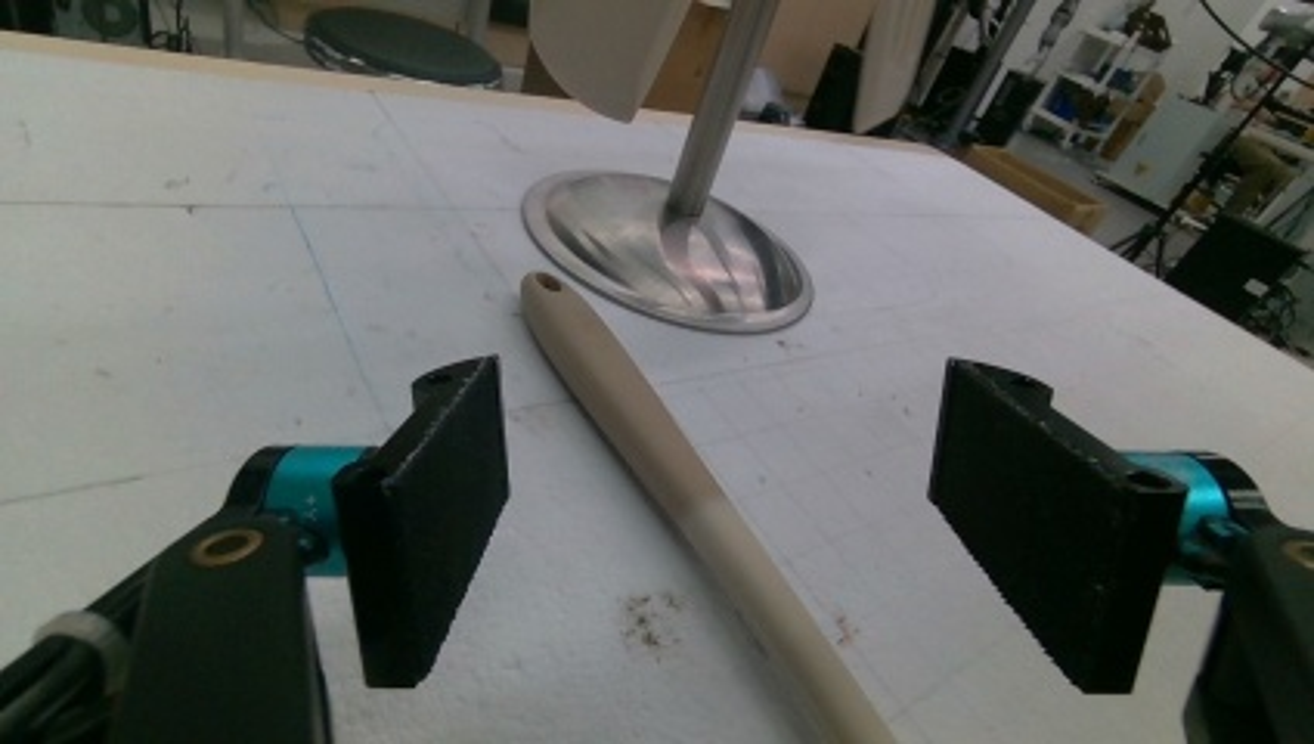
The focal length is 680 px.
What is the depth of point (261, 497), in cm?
7.4
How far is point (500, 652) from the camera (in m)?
0.149
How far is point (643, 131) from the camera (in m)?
0.457
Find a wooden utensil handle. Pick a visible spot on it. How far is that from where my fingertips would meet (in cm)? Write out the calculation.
Where the fingertips would meet: at (714, 415), depth ≈ 11.4 cm
Wooden utensil handle: at (590, 361), depth ≈ 21.6 cm
Forward = object depth - fingertip depth = 21.6 - 11.4 = 10.2 cm
Right of the fingertips ≈ -3.1 cm
Down from the fingertips ≈ -1.1 cm
Straight-line distance = sqrt(forward^2 + right^2 + down^2) = sqrt(10.2^2 + (-3.1)^2 + (-1.1)^2) = 10.7 cm
